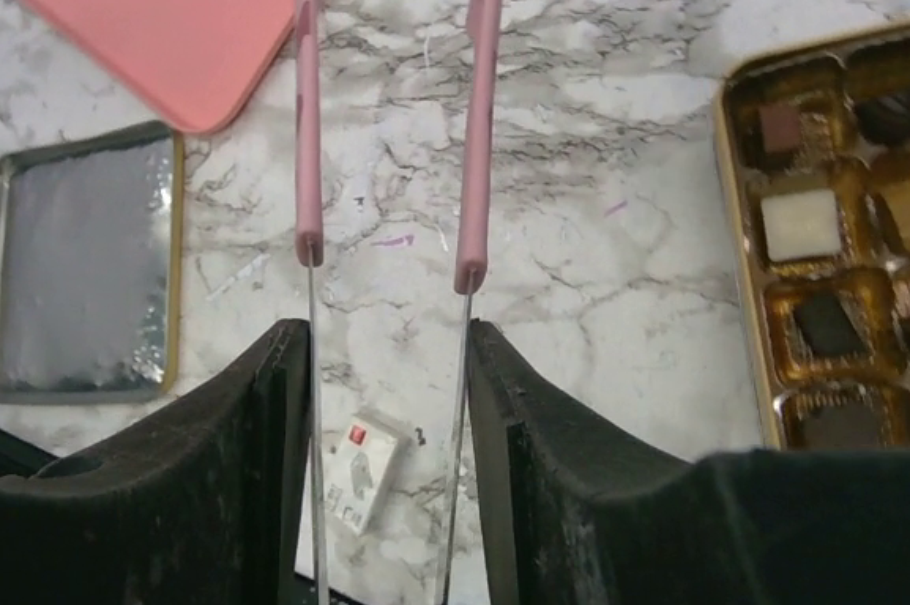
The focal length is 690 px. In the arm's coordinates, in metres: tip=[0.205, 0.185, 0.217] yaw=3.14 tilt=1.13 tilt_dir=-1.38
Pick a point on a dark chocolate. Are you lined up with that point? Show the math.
Dark chocolate: at (895, 115)
Going straight down, the gripper lands at: (570, 366)
Error right in the image ≈ 0.138 m
Error up in the image ≈ 0.089 m
Image right, in the arm's axes = (cos(yaw), sin(yaw)) = (cos(3.14), sin(3.14)) = (-1.000, 0.002)
Image up, in the arm's axes = (-sin(yaw), cos(yaw)) = (-0.002, -1.000)
Move = error right * image right + error up * image up = 0.138 * (-1.000, 0.002) + 0.089 * (-0.002, -1.000) = (-0.138, -0.089) m
Target = tip + move = (0.205, 0.185) + (-0.138, -0.089) = (0.067, 0.096) m
Distance to move = sqrt((-0.138)^2 + (-0.089)^2) = 0.164 m
Lined up (within 0.02 m)? 0.164 >= 0.02, so no
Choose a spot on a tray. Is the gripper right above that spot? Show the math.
Tray: at (78, 289)
Going straight down, the gripper lands at: (570, 366)
Error right in the image ≈ -0.336 m
Error up in the image ≈ 0.061 m
Image right, in the arm's axes = (cos(yaw), sin(yaw)) = (cos(3.14), sin(3.14)) = (-1.000, 0.002)
Image up, in the arm's axes = (-sin(yaw), cos(yaw)) = (-0.002, -1.000)
Move = error right * image right + error up * image up = -0.336 * (-1.000, 0.002) + 0.061 * (-0.002, -1.000) = (0.336, -0.062) m
Target = tip + move = (0.205, 0.185) + (0.336, -0.062) = (0.541, 0.123) m
Distance to move = sqrt(0.336^2 + (-0.062)^2) = 0.342 m
Lined up (within 0.02 m)? 0.342 >= 0.02, so no
